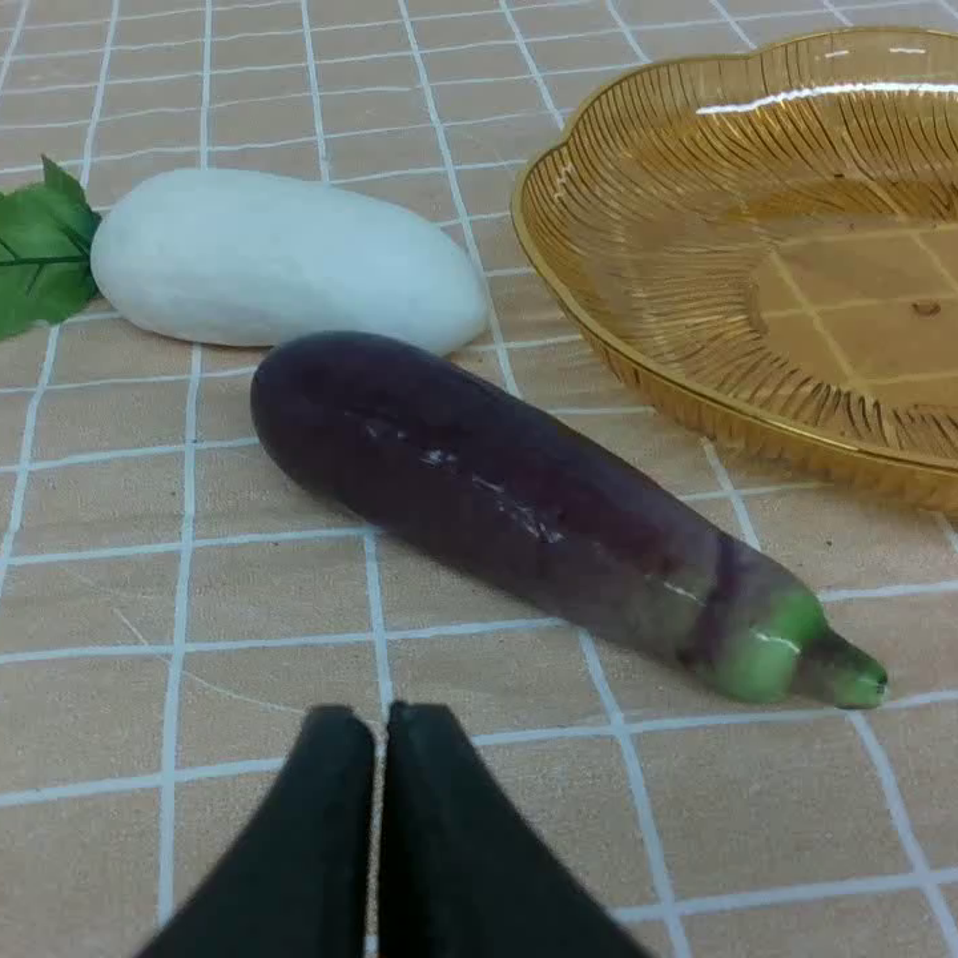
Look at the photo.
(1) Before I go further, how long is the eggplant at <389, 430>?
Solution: 16.1 centimeters
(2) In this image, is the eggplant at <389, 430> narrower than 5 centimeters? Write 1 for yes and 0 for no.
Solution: 1
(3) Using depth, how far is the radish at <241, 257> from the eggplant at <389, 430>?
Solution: 9.4 centimeters
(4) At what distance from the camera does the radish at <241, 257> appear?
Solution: 34.6 centimeters
